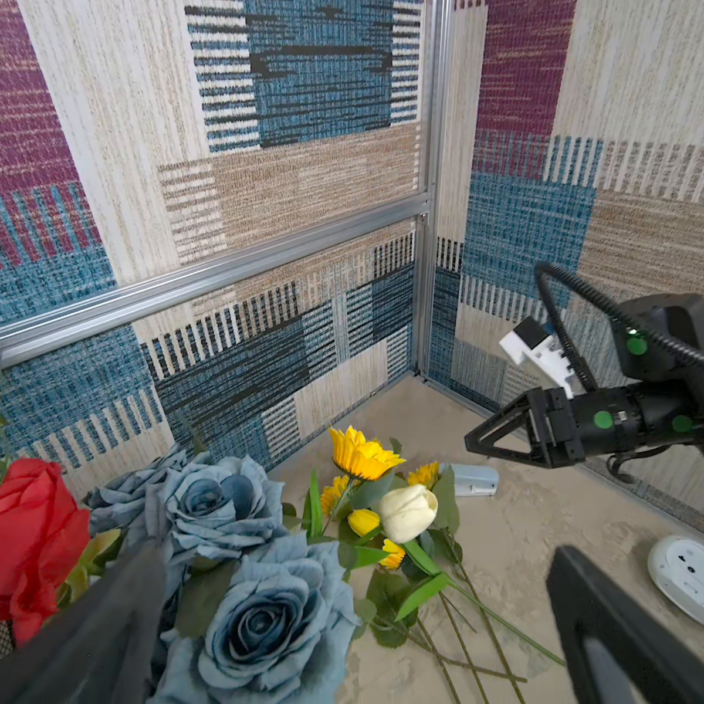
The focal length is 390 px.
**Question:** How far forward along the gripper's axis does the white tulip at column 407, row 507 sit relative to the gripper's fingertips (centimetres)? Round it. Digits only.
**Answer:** 15

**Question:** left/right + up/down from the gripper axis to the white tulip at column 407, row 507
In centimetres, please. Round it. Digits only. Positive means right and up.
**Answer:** [3, -15]

